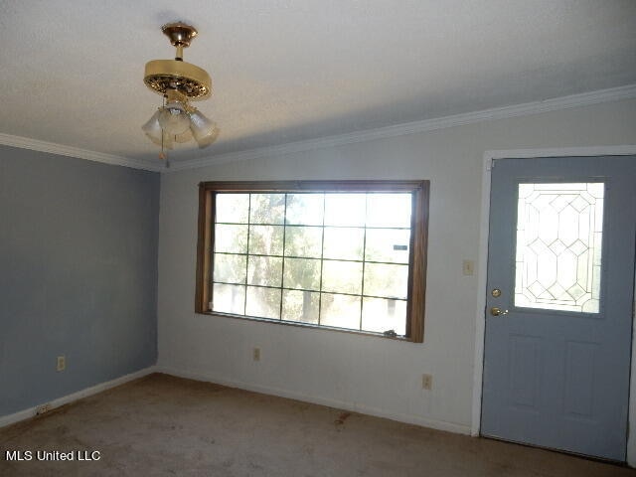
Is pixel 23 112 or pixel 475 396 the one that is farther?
pixel 475 396

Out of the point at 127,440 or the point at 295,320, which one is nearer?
the point at 127,440

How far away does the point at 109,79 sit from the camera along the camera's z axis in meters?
2.19

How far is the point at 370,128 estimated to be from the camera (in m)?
3.47

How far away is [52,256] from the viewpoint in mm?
3424

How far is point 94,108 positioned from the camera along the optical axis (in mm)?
2613

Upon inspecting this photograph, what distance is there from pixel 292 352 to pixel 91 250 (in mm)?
1856

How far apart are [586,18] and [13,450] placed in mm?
3819

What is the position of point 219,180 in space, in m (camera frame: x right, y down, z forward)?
(-0.90, -0.53, 4.14)

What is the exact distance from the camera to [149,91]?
2379mm

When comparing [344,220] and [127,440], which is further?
[344,220]

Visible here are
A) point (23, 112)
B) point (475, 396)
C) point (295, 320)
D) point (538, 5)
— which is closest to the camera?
point (538, 5)

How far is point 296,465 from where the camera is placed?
9.07 feet

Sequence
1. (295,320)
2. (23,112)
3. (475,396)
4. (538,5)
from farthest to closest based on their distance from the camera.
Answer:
(295,320)
(475,396)
(23,112)
(538,5)

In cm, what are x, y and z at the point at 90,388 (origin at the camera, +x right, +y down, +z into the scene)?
(-188, 124, 376)

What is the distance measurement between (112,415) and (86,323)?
80cm

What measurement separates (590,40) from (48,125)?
3.07m

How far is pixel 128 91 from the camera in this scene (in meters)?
2.36

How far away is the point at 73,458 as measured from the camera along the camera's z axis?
275cm

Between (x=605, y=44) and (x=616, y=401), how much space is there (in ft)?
7.09

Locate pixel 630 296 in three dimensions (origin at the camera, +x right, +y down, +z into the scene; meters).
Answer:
(1.96, 0.36, 2.85)

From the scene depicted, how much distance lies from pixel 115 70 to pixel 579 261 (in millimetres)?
2912

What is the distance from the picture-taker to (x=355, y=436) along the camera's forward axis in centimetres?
316
